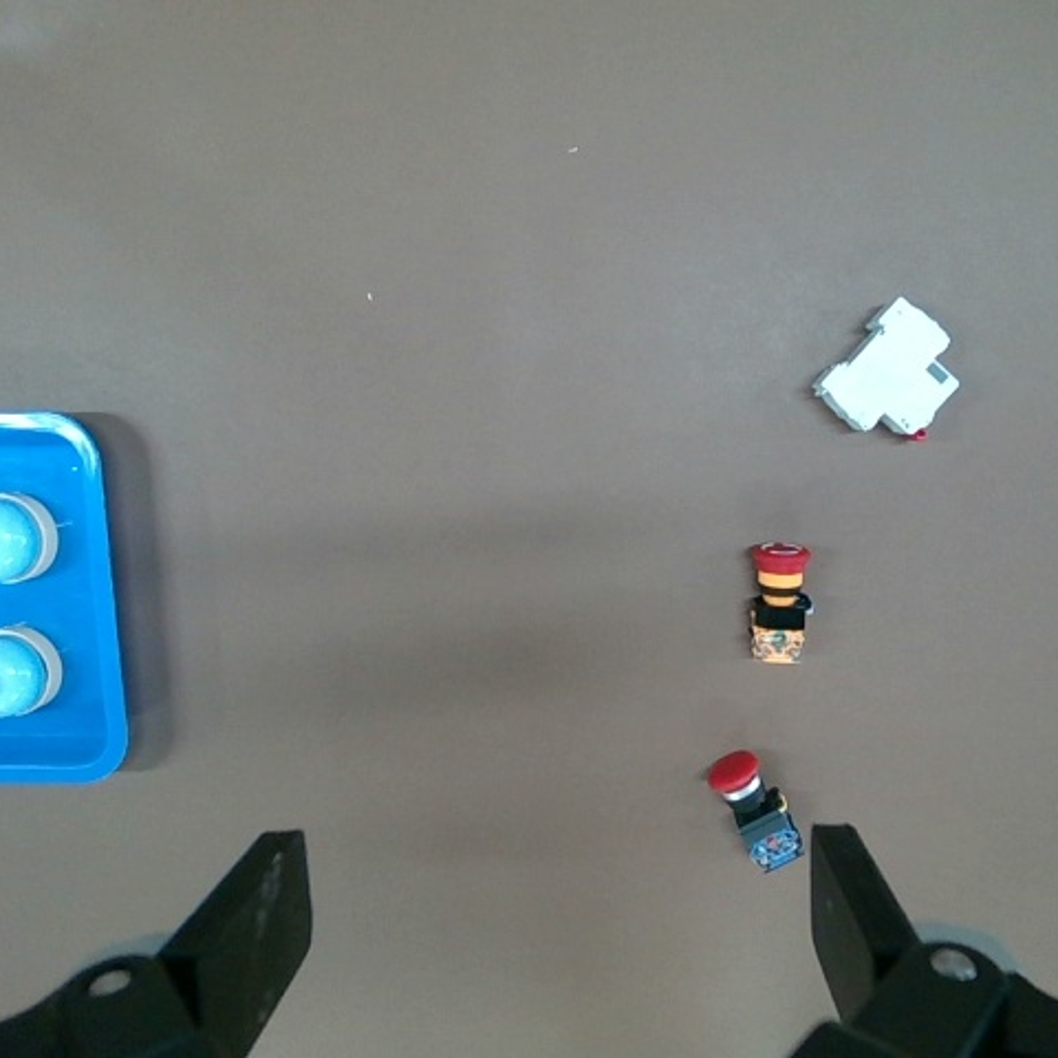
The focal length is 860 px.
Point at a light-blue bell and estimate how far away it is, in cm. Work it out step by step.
Location: (5, 530)
Opposite edges: (2, 494), (2, 583)
Apparent size = 583 - 494 = 89 px
Physical size ≈ 6.0 cm
Distance from the camera = focal length × physical size / apparent size = 860 × 6.0 / 89 = 58.0 cm
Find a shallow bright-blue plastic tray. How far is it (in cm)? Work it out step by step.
Location: (34, 452)
Opposite edges: (16, 415), (16, 781)
Apparent size = 781 - 415 = 366 px
Physical size ≈ 26.4 cm
Distance from the camera = focal length × physical size / apparent size = 860 × 26.4 / 366 = 62.0 cm
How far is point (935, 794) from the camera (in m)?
0.61
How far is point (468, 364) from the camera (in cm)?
58.0
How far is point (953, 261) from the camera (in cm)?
55.7
